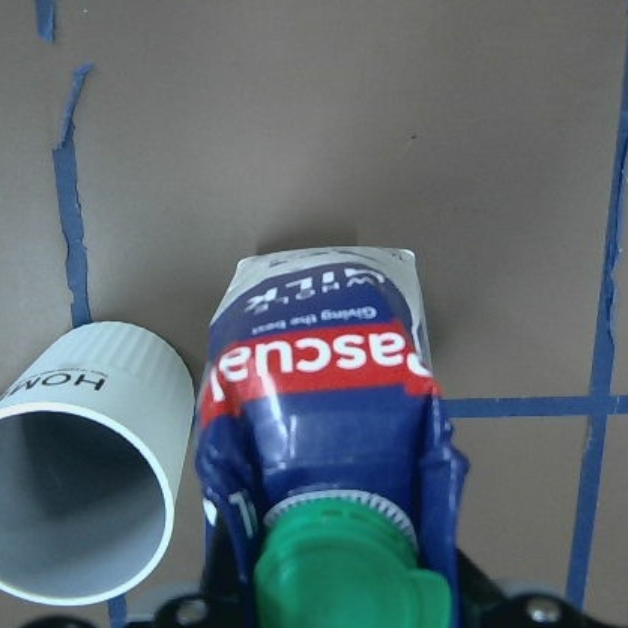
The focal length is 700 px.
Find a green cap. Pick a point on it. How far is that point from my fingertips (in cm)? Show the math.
Where the fingertips would meet: pixel (325, 549), depth ≈ 16.0 cm
Green cap: pixel (341, 588), depth ≈ 12.8 cm
Forward = object depth - fingertip depth = 12.8 - 16.0 = -3.2 cm
Right of the fingertips ≈ 0.1 cm
Down from the fingertips ≈ -0.5 cm
Total distance = √(forward² + right² + down²) = √((-3.2)² + 0.1² + (-0.5)²) = 3.2 cm
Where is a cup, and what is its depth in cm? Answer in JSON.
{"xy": [51, 492], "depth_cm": 30.1}
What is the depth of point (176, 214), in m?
0.306
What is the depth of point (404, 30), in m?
0.284
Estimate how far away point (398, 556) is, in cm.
13.1
